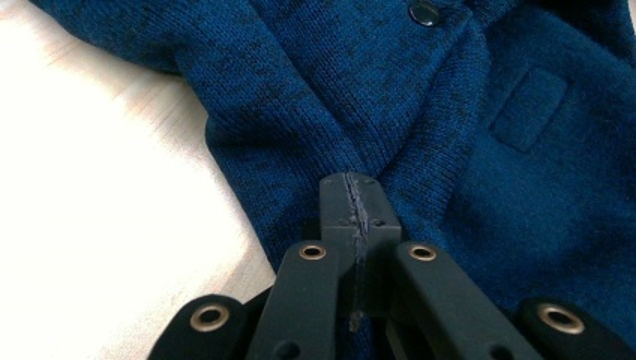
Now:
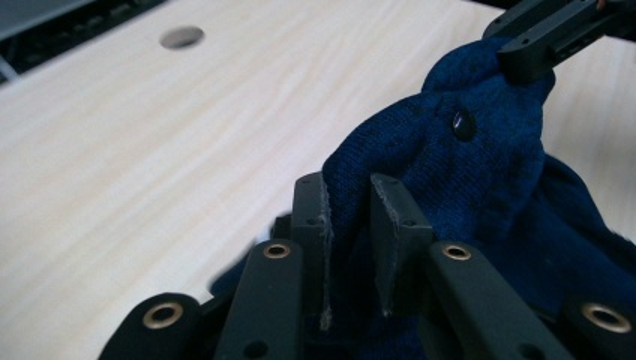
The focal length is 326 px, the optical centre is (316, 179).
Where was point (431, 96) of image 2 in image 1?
moved
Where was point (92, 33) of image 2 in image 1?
out of view
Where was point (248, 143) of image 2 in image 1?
out of view
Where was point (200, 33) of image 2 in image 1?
out of view
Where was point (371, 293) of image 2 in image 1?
moved
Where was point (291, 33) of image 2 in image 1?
out of view
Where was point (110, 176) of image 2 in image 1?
out of view
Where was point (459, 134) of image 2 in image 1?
moved
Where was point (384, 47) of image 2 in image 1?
out of view
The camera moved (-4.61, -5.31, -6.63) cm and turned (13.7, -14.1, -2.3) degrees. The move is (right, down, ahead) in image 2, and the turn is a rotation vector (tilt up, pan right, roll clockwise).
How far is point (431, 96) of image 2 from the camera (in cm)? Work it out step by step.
Match in image 1: it moved, so can't triangulate
Depth by eye ≈ 12.0 cm
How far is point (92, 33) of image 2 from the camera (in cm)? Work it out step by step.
Match in image 1: out of view, so can't triangulate
Depth by eye ≈ 166.6 cm
